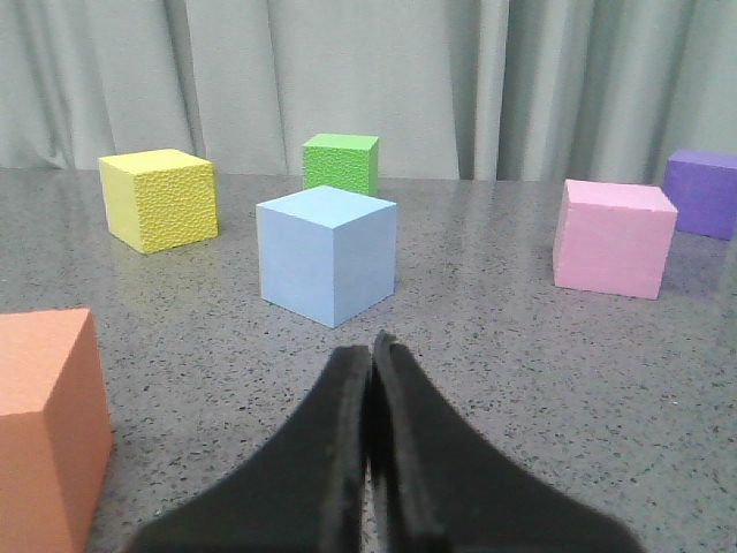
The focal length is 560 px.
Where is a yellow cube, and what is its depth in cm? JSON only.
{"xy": [159, 199], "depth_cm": 40.5}
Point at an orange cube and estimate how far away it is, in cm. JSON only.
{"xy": [45, 421], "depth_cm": 15.5}
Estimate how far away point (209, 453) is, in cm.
22.5
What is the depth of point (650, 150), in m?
0.661
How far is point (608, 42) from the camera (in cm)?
63.0
